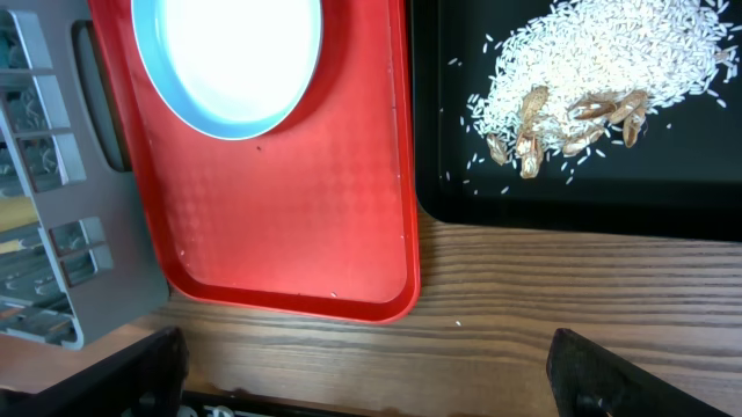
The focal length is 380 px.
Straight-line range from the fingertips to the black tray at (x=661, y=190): 9.9 inches.
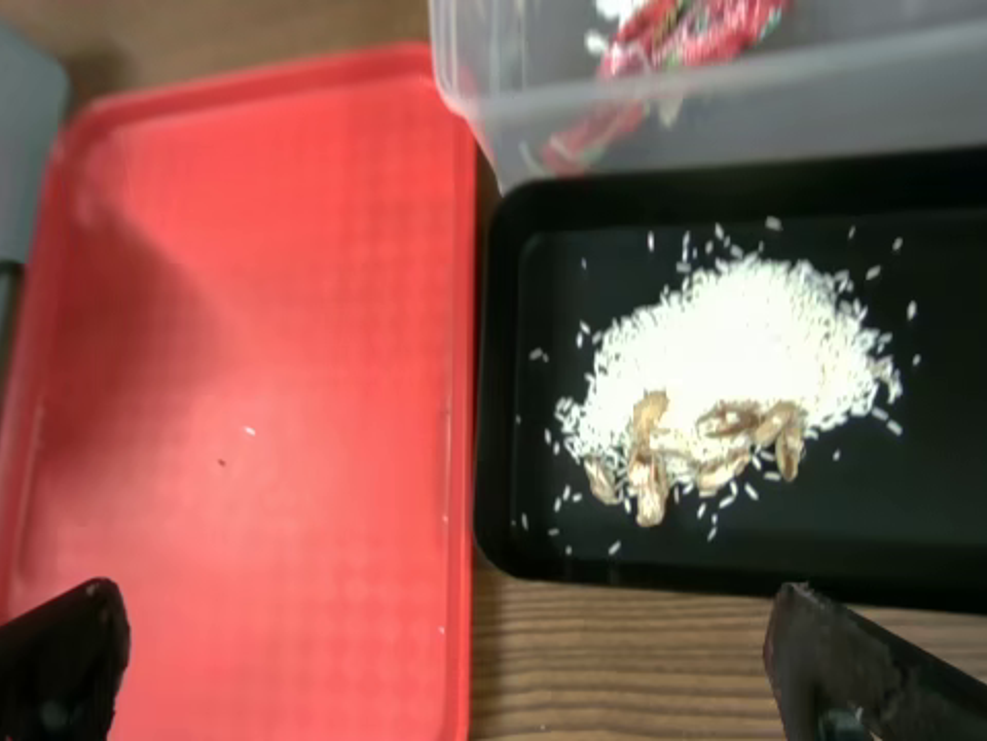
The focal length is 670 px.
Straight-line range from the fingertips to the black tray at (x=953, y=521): 11.1 inches.
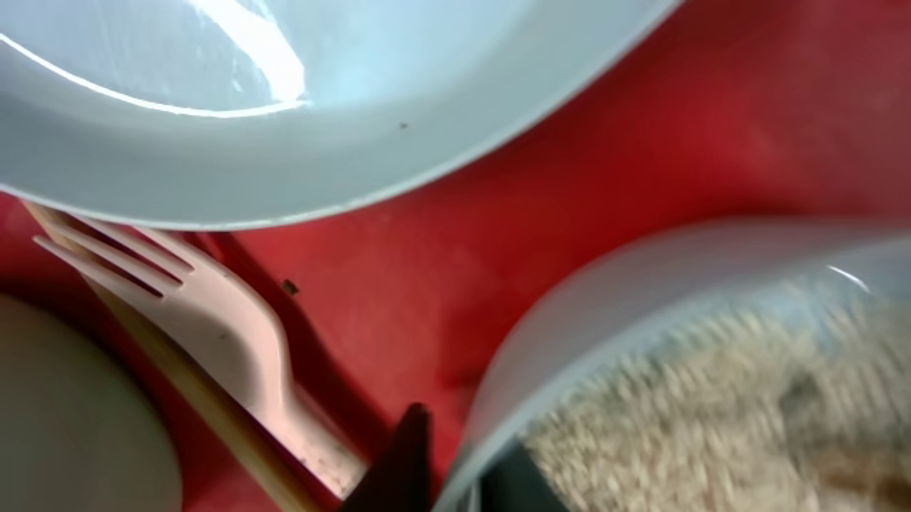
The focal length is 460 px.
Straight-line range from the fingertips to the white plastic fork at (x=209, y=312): 2.3 inches.
